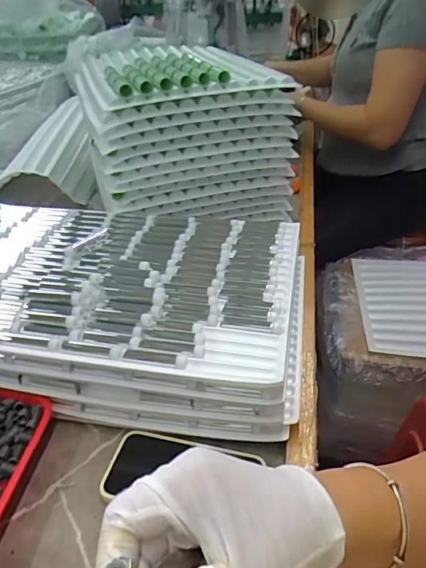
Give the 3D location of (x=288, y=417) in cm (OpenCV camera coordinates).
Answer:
(7.6, 13.5, 45.5)

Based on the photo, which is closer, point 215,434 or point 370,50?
point 215,434

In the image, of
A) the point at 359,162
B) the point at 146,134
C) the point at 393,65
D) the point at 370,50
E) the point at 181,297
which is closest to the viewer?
the point at 181,297

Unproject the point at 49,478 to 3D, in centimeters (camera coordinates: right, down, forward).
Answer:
(-16.4, 19.6, 45.2)

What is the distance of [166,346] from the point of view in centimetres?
44.7

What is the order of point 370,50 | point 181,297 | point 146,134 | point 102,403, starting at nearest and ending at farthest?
point 102,403 → point 181,297 → point 146,134 → point 370,50

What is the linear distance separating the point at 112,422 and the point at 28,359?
110 millimetres

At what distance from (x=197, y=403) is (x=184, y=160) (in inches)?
16.04

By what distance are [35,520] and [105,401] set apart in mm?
121

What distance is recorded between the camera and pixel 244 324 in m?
0.475

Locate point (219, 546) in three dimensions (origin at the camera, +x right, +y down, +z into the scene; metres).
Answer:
(0.003, 0.110, 0.189)

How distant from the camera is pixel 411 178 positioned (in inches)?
43.83

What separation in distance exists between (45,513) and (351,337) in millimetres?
654

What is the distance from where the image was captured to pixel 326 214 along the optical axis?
3.486 feet

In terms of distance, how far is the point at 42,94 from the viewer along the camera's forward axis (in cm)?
123.4

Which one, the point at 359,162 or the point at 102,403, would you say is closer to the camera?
the point at 102,403

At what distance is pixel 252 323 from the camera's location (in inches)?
18.65

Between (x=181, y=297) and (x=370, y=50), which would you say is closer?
(x=181, y=297)

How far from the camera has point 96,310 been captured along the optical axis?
19.05 inches

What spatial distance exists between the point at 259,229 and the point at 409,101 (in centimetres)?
60.4

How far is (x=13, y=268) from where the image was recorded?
1.881ft

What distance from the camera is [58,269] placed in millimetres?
572

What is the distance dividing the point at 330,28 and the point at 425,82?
2.985 ft
